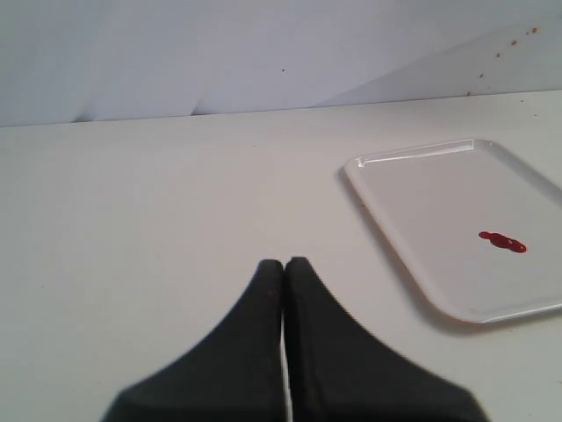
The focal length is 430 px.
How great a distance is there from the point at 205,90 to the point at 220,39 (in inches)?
3.03

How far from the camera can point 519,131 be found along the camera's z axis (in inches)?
21.68

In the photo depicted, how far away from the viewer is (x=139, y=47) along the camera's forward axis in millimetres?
563

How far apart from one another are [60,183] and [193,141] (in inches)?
6.52

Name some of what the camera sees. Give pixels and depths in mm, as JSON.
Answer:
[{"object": "white tray", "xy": [413, 185], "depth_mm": 458}, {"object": "red sauce", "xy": [502, 242], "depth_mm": 376}]

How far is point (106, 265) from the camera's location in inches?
15.22

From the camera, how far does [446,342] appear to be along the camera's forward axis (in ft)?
0.983

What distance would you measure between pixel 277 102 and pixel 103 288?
372 millimetres

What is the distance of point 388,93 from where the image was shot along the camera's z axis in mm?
641

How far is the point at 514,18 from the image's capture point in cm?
59.0

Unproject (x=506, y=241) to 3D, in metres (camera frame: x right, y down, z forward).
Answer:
(0.196, 0.043, 0.376)

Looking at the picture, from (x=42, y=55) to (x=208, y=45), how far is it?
0.689ft

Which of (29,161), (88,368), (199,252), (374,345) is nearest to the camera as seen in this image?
(374,345)

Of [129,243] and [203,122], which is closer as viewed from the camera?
[129,243]

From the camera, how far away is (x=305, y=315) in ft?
0.282

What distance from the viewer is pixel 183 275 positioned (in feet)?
1.213

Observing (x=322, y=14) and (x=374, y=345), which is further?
(x=322, y=14)

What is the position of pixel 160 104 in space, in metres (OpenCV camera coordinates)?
(-0.170, -0.125, 0.620)
